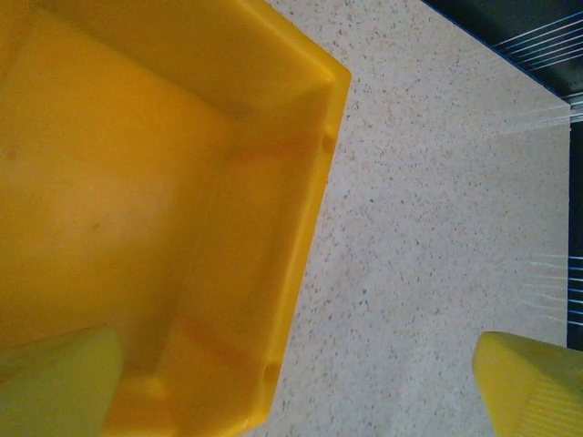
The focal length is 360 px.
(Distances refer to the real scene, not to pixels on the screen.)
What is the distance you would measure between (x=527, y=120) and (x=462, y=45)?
183 millimetres

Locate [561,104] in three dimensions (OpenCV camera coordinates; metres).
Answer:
(0.425, -0.179, 0.551)

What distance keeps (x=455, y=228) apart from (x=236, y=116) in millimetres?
260

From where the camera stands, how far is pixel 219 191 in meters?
0.19

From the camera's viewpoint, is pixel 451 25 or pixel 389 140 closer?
pixel 389 140

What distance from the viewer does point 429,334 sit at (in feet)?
1.07

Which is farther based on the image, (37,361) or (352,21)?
(352,21)

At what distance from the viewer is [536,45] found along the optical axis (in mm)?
424

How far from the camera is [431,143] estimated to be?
32.6cm

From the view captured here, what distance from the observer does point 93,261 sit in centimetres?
15.6

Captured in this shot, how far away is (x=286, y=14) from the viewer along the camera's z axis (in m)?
0.22

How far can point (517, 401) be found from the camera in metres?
0.08

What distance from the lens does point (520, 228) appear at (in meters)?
0.45

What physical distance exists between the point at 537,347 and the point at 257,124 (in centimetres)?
14.7

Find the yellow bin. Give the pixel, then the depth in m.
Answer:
[137, 183], 0.168 m

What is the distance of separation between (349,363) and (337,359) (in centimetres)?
1.4

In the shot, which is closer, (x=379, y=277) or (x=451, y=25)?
(x=379, y=277)

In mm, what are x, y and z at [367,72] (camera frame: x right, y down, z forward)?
(58, -112, 271)
